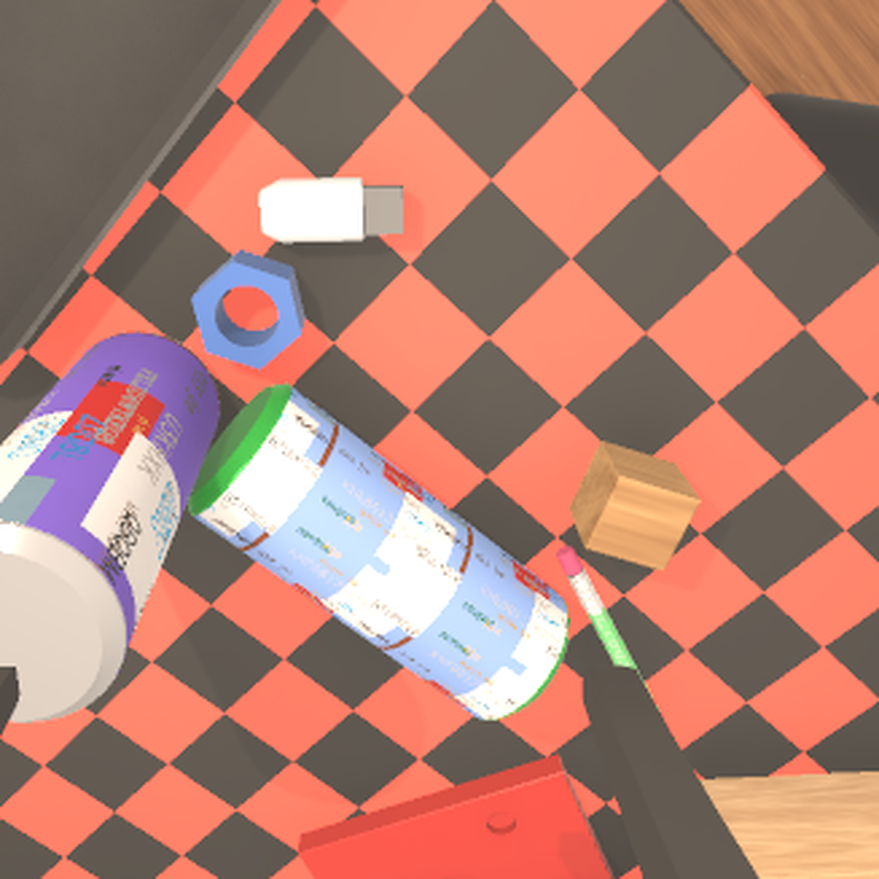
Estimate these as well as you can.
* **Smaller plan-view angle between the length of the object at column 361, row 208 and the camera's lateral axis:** 0 deg
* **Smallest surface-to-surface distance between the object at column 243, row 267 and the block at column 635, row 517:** 11.4 cm
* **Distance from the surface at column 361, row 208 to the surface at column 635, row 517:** 13.7 cm
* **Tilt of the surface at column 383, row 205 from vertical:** 90 deg
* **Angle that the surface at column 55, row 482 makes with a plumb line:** 0 deg
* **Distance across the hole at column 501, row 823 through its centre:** 1.3 cm
